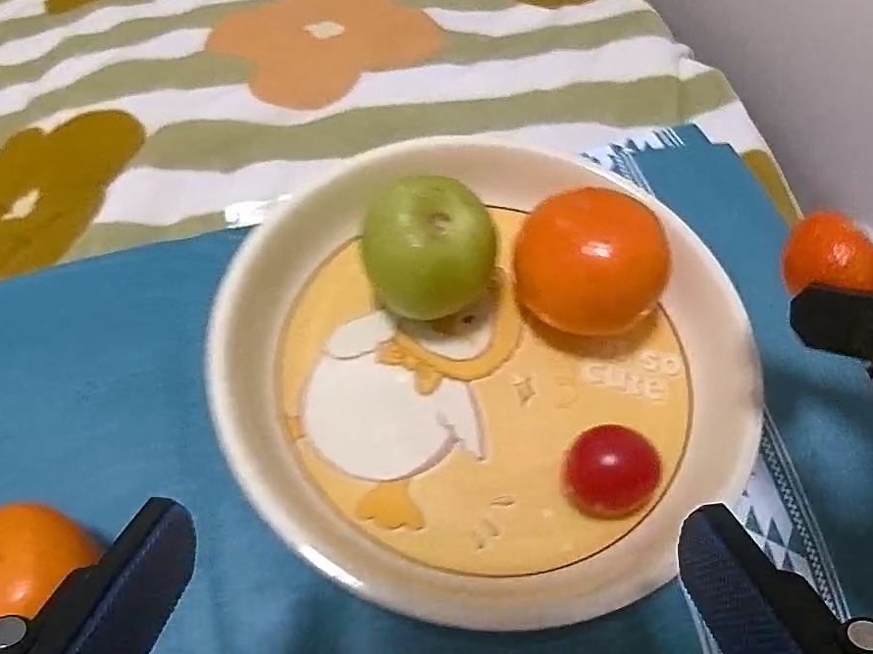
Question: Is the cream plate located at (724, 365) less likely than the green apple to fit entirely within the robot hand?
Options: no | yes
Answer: yes

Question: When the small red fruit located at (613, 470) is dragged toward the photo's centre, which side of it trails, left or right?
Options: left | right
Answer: right

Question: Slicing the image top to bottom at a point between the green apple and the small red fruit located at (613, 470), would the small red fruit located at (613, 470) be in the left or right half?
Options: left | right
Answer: right

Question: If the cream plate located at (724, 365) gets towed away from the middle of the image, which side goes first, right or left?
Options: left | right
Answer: right

